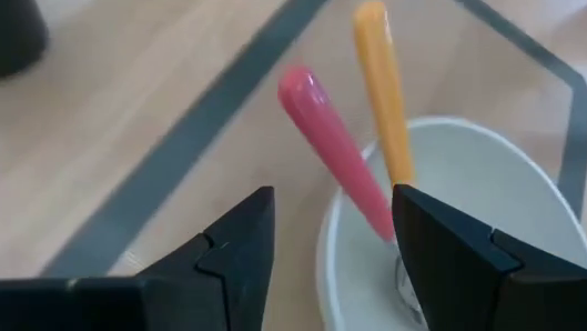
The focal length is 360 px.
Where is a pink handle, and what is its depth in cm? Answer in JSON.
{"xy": [303, 98], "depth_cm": 12.2}
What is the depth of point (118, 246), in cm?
18.4
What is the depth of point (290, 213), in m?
0.22
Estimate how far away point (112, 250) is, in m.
0.18
